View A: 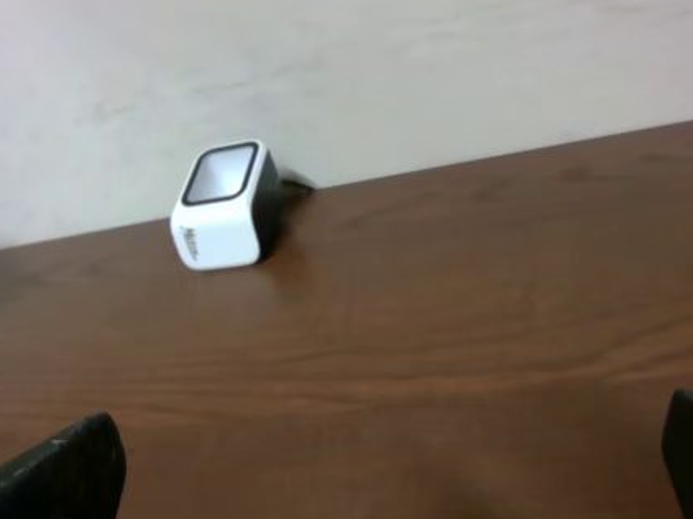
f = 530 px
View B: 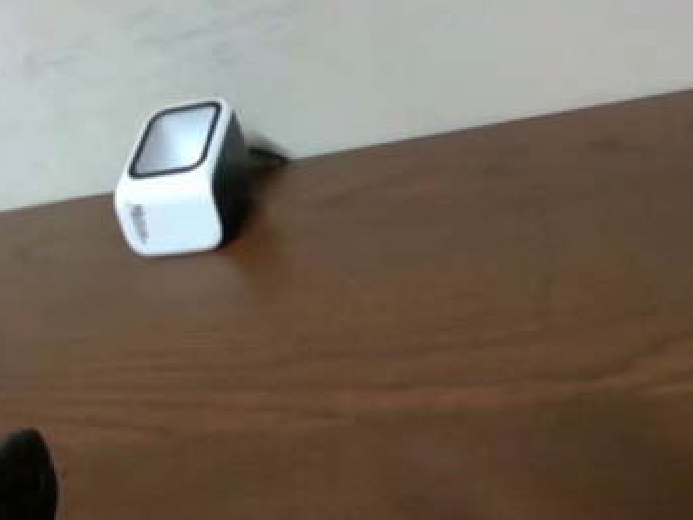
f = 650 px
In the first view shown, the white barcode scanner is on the left.
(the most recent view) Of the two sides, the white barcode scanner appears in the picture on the left.
